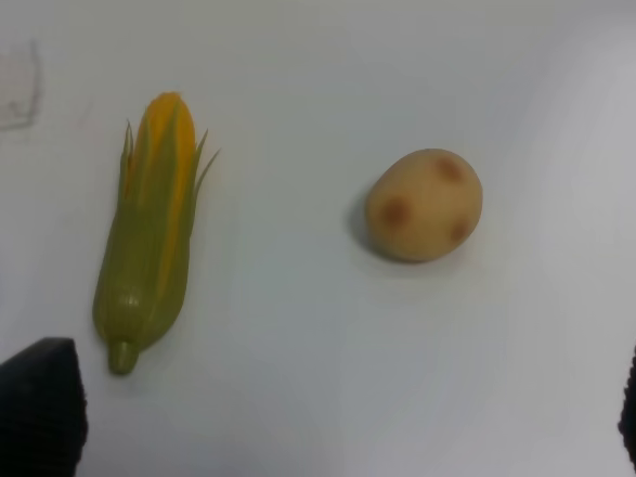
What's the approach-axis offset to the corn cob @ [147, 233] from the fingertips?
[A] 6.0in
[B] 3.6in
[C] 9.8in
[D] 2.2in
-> C
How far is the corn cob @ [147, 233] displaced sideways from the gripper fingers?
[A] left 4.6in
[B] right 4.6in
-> A
